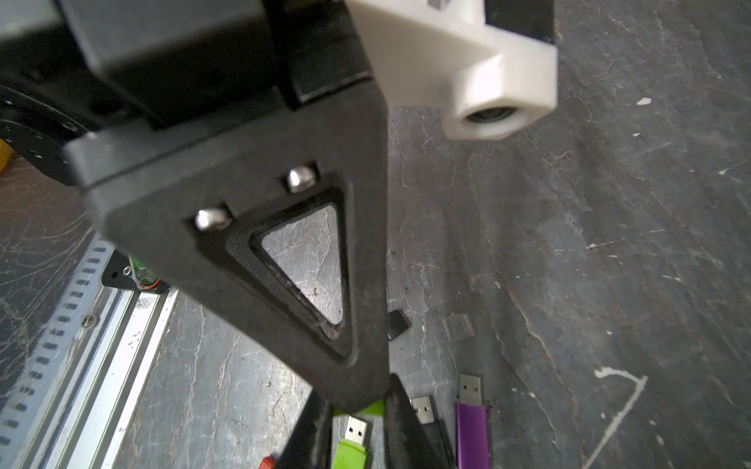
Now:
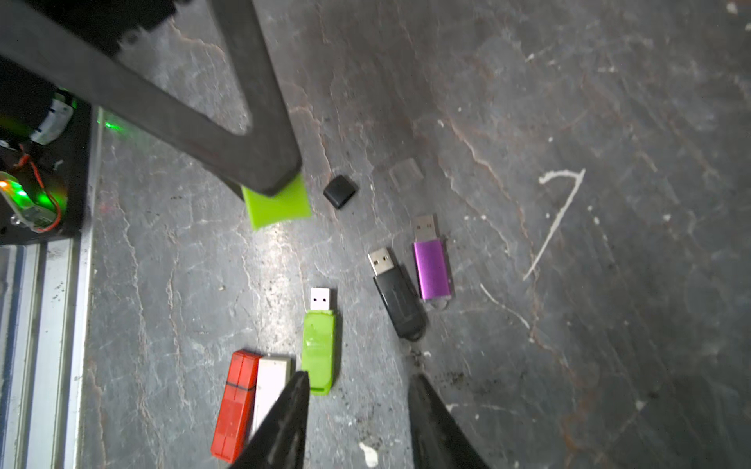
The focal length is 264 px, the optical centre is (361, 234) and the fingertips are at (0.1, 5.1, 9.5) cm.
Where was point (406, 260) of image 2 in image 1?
[447, 416]
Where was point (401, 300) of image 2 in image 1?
[437, 462]
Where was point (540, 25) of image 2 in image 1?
[603, 219]
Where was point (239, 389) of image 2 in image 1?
out of view
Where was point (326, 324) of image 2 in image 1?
[356, 461]
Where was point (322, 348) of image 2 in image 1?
out of view
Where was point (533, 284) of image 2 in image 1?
out of view
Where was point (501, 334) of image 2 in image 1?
out of view
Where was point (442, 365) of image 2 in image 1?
out of view
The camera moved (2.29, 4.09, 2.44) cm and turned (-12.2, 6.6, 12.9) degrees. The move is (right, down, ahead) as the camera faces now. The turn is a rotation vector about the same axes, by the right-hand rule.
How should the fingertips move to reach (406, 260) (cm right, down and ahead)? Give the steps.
In image 1: (447, 416)
Lens distortion: small, but non-square pixels can throw off triangulation
Estimated depth ≈ 16.3 cm
Right of the camera = (x - centre x) * depth / focal length = (406 - 361) * 16.3 / 264 = 2.8 cm
Down from the camera = (y - centre y) * depth / focal length = (260 - 234) * 16.3 / 264 = 1.6 cm
From the fingertips = (right, down, depth) - fingertips = (2.8, 1.6, 16.3) - (0.1, 5.1, 9.5) = (2.7, -3.5, 6.8) cm
If I closed now, would that point be between the fingertips? no
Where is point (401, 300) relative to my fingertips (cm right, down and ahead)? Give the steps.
In image 1: (437, 462)
Lens distortion: small, but non-square pixels can throw off triangulation
Estimated depth ≈ 15.2 cm
Right of the camera ≈ 2.3 cm
Down from the camera ≈ 3.5 cm
From the fingertips = (right, down, depth) - fingertips = (2.3, 3.5, 15.2) - (0.1, 5.1, 9.5) = (2.2, -1.6, 5.7) cm
If I closed now, would that point be between the fingertips? no
